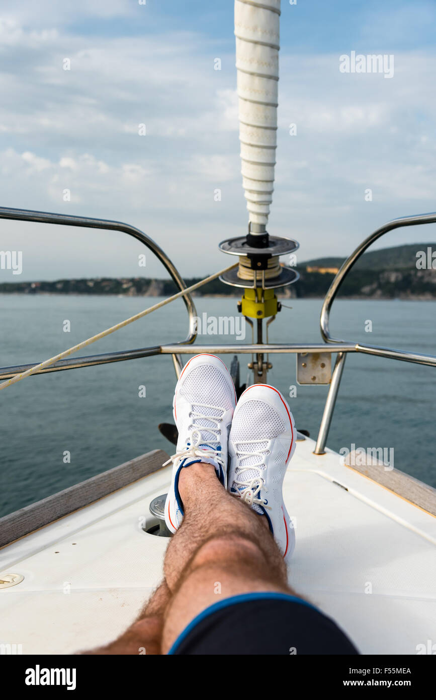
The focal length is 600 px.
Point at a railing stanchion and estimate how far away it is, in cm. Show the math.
Pixel: (330, 404)
Endpoints: (318, 453), (342, 352)
Size in the image = sqrt((342 - 318)^2 + (453 - 352)^2) = 104 px
Actual size: about 23.6 cm
Depth = focal length * actual size / size in the image = 600 * 23.6 / 104 = 136.2 cm
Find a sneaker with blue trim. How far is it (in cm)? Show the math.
Pixel: (200, 424)
Endpoints: (173, 532), (213, 355)
Size in the image = sqrt((213 - 173)^2 + (532 - 355)^2) = 181 px
Actual size: about 31.1 cm
Depth = focal length * actual size / size in the image = 600 * 31.1 / 181 = 103.1 cm
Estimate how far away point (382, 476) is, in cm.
122.2
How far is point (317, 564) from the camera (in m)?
0.917
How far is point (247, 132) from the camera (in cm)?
114.4
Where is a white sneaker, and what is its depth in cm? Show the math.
Pixel: (263, 457)
Endpoints: (255, 384), (287, 559)
Size in the image = sqrt((287 - 255)^2 + (559 - 384)^2) = 178 px
Actual size: about 28.0 cm
Depth = focal length * actual size / size in the image = 600 * 28.0 / 178 = 94.4 cm
